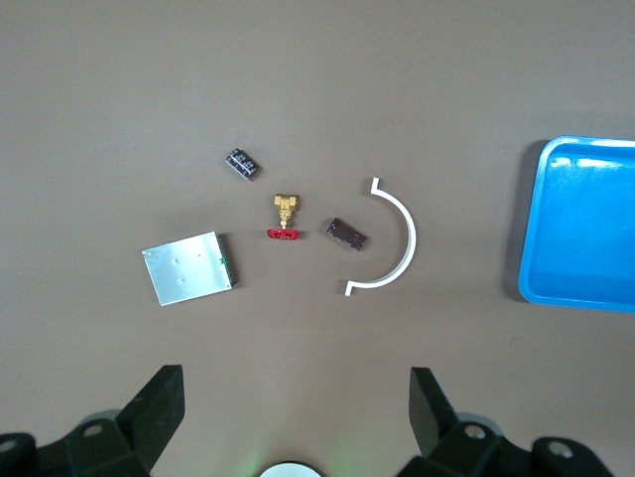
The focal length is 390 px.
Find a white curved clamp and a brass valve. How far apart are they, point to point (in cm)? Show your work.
White curved clamp: pixel (400, 268), depth ≈ 62.4 cm
Brass valve: pixel (285, 203), depth ≈ 62.0 cm
Difference in the image plane ≈ 21.4 cm
Depth difference = 62.4 - 62.0 = 0.4 cm
Distance = √(difference in the image plane² + depth difference²) = √(21.4² + 0.4²) = 21.4 cm
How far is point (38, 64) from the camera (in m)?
0.629
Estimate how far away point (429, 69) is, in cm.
59.6
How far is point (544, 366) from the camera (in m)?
0.662
